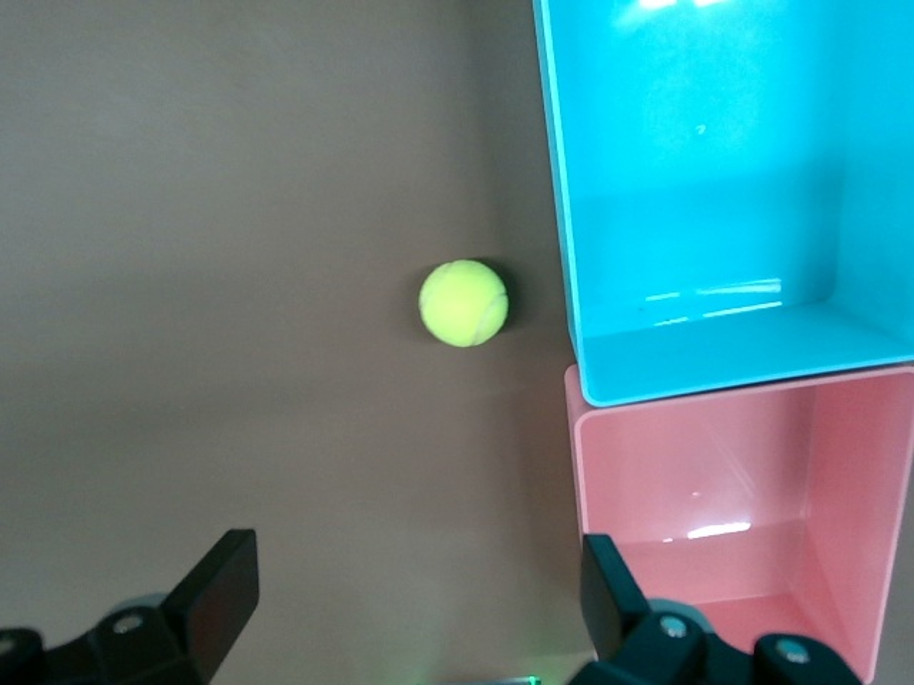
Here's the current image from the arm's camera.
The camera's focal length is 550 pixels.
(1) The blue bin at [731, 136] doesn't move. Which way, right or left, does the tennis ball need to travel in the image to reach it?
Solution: Right.
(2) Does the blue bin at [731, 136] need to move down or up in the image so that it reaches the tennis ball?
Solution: Down.
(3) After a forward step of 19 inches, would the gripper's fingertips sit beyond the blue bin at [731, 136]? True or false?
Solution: True.
